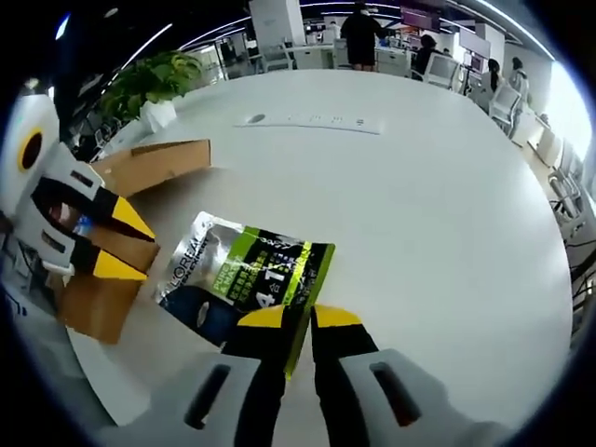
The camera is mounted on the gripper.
the point at (311, 364) distance to camera = 0.116 m
the point at (312, 168) camera distance = 0.244 m
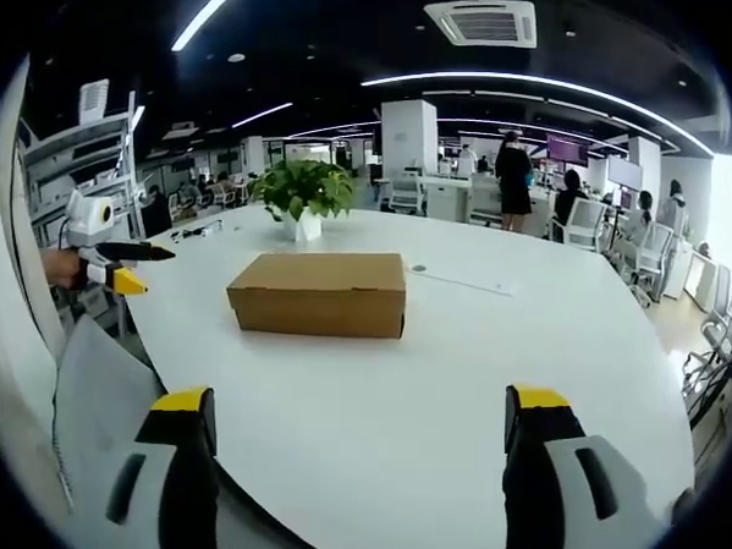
the point at (411, 201) distance to camera = 3.389 m
the point at (235, 284) camera distance = 0.402 m
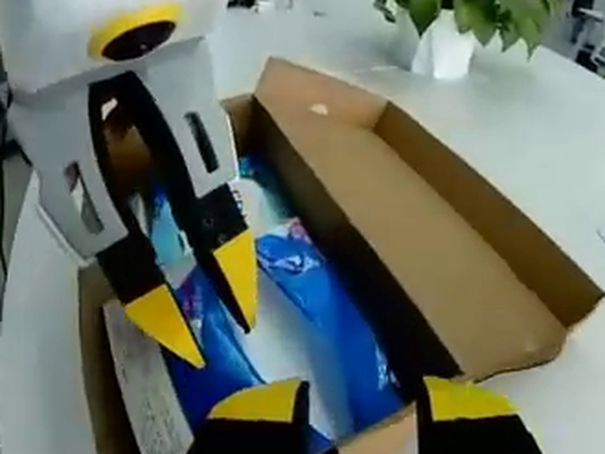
the point at (517, 85) distance to camera = 0.604 m
the point at (537, 276) camera distance = 0.254 m
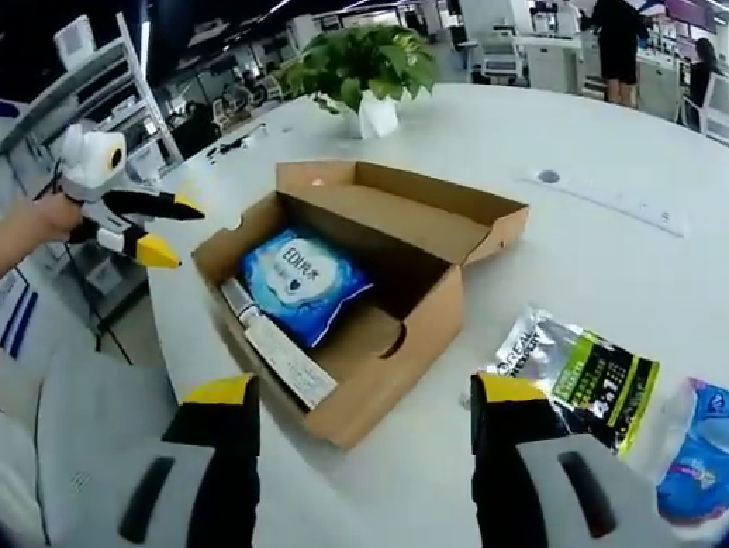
the point at (588, 338) distance to camera = 0.211 m
the point at (420, 474) camera distance = 0.189 m
